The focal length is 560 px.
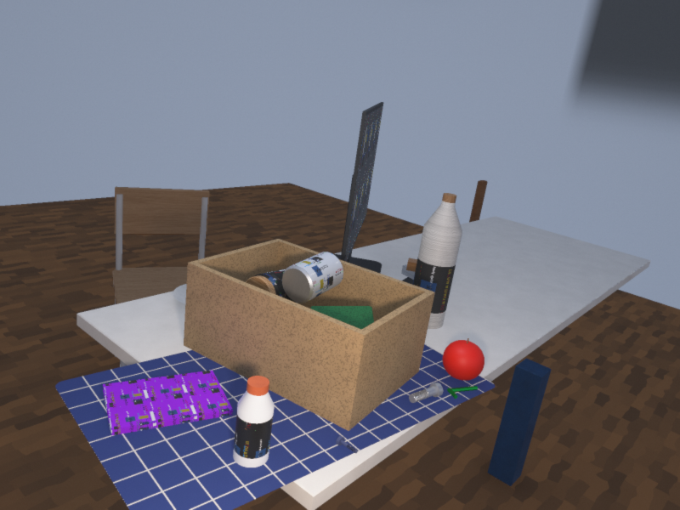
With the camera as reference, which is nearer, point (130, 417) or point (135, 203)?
point (130, 417)

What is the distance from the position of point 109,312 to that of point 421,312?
2.114ft

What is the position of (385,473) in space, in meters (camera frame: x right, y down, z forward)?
(0.180, 0.865, 2.196)

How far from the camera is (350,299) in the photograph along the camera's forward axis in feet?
3.726

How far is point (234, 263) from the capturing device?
110.5cm

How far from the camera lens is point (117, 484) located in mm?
711

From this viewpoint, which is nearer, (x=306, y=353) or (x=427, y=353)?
(x=306, y=353)

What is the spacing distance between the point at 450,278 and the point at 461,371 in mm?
276

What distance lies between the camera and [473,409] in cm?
272.7

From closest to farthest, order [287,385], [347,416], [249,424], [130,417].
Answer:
1. [249,424]
2. [130,417]
3. [347,416]
4. [287,385]

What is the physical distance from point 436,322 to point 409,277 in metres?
0.178

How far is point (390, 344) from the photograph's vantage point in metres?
0.929

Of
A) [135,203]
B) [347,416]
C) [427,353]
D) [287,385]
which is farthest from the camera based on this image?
[135,203]

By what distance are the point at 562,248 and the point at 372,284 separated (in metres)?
1.347

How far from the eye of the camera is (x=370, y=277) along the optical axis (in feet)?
3.607

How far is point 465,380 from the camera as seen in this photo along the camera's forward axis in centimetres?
107.1

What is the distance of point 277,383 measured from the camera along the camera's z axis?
949mm

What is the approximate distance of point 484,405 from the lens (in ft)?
9.112

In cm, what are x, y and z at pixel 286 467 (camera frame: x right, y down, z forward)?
(-7.5, 30.0, 78.5)

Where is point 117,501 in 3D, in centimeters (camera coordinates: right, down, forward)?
(-75.4, 83.4, 188.4)

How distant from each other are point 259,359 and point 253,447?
0.216m

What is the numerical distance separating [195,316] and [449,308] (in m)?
0.676
